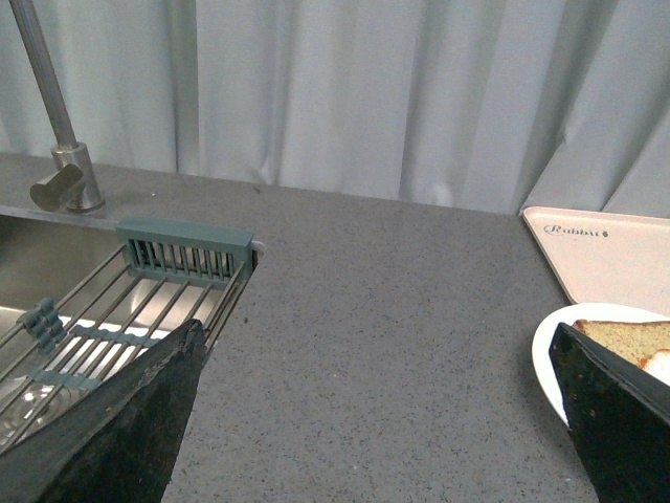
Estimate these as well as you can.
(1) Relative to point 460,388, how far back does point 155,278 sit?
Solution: Approximately 16.4 cm.
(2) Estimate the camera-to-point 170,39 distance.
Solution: It's roughly 61.2 cm from the lens.
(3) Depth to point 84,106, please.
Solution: Close to 68.0 cm.
